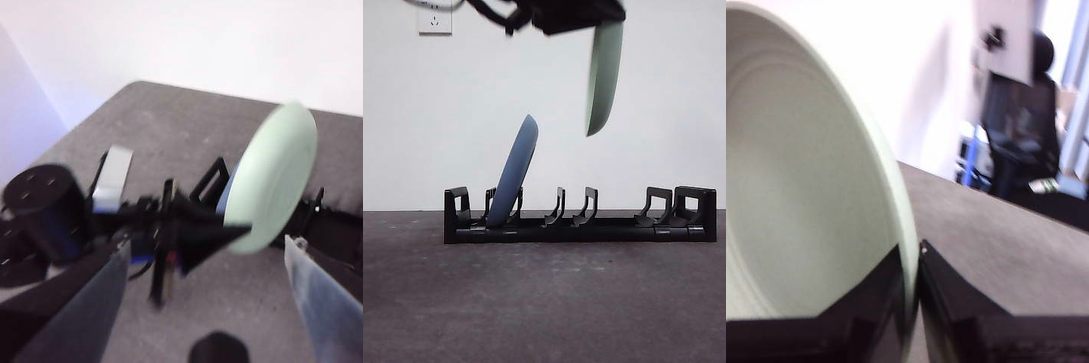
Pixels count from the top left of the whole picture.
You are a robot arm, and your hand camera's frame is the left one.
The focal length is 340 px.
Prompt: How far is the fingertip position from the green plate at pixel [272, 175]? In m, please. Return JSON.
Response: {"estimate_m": 0.255}

